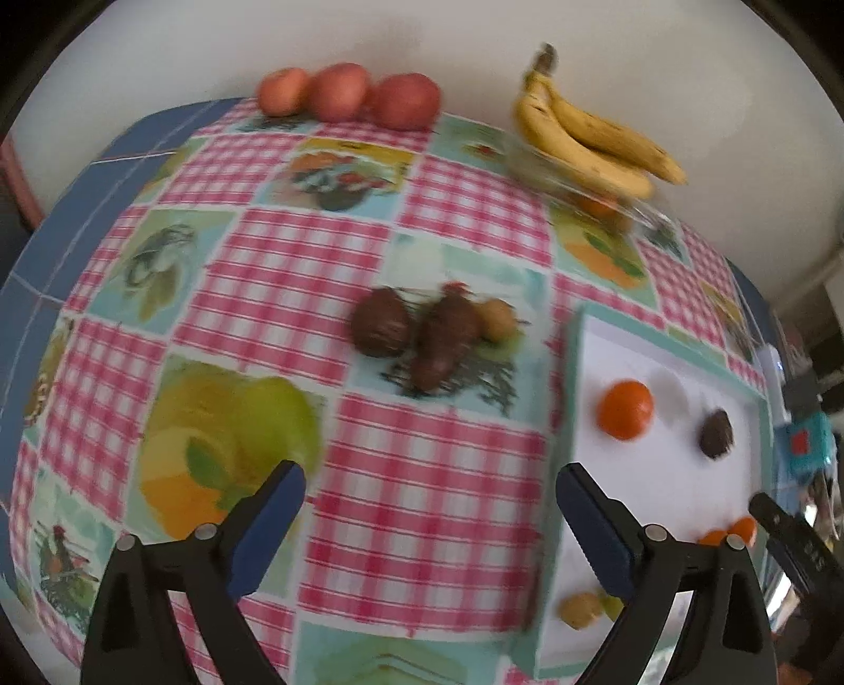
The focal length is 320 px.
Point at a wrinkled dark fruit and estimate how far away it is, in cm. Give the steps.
Location: (382, 324)
Opposite edges: (350, 322), (412, 322)
Span in the image = 412 − 350 = 62 px
Real span ≈ 3.3 cm
Depth = focal length × real span ÷ span in the image = 320 × 3.3 ÷ 62 = 17.0 cm
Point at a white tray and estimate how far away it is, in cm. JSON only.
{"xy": [660, 474], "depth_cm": 18.6}
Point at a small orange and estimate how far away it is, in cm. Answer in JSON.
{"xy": [625, 410], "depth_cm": 16.7}
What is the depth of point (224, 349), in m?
0.169
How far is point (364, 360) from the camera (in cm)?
18.3
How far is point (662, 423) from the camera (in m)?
0.202
